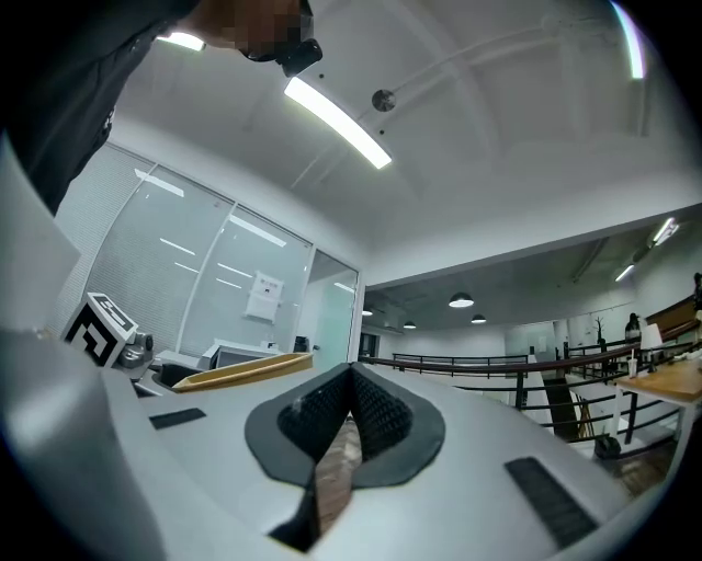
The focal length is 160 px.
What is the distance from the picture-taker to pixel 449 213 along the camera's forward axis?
6.801ft

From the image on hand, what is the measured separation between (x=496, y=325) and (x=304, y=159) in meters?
6.994

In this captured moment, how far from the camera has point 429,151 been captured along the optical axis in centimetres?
198.0

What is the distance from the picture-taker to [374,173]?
234.1 centimetres

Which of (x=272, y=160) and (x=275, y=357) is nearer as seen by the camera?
(x=275, y=357)

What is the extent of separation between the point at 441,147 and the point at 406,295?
4683mm

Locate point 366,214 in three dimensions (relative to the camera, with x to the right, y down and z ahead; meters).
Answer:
(0.289, -1.317, 3.105)

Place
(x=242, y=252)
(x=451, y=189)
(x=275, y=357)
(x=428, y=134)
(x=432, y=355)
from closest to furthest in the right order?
(x=275, y=357) < (x=242, y=252) < (x=428, y=134) < (x=451, y=189) < (x=432, y=355)

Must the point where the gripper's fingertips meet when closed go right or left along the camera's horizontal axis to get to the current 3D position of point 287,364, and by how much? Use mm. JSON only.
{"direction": "left", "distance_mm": 63}

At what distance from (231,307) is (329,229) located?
1.710 meters

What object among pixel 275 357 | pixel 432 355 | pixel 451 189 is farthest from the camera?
pixel 432 355

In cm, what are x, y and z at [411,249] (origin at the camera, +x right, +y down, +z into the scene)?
(88.2, -47.8, 235.3)

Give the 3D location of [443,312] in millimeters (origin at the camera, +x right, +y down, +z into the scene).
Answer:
(3518, 1203, 5872)

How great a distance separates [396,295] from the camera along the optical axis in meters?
5.853

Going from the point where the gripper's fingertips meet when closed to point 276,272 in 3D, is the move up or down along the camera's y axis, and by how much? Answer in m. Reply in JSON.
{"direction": "up", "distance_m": 0.159}

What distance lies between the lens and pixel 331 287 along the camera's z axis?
94.59 inches

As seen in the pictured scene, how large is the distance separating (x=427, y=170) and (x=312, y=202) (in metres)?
1.911

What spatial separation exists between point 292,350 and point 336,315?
82.7cm

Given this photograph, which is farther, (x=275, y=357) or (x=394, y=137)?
(x=394, y=137)

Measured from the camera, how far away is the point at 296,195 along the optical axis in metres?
2.153

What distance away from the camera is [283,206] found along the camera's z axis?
6.529 ft

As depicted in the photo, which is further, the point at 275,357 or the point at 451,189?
the point at 451,189

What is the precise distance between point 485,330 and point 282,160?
23.591 feet

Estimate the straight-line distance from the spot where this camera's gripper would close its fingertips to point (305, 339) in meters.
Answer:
2.058

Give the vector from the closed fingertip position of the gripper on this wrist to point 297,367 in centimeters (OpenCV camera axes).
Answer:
(-5.4, 4.3, 6.3)

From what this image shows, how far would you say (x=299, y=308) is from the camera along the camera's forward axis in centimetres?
190.8

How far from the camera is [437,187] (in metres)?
2.359
